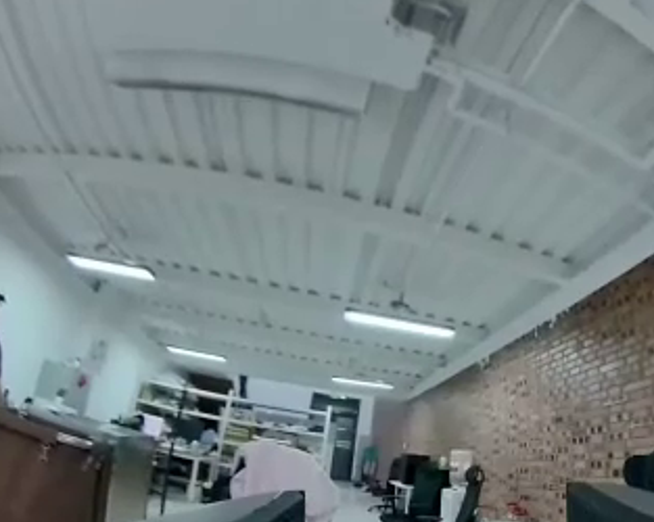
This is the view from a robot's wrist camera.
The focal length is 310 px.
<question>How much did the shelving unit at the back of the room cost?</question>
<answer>The photo can't tell that.</answer>
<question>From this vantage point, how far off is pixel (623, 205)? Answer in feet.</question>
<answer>5.3 feet</answer>
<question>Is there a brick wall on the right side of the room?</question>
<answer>Yes, there is.</answer>
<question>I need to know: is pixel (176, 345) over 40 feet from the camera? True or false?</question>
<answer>False</answer>
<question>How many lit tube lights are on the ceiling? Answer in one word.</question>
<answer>Four</answer>
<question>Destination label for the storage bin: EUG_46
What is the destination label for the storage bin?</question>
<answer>It is EUG_46.</answer>
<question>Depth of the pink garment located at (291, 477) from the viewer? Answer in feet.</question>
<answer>3.7 feet</answer>
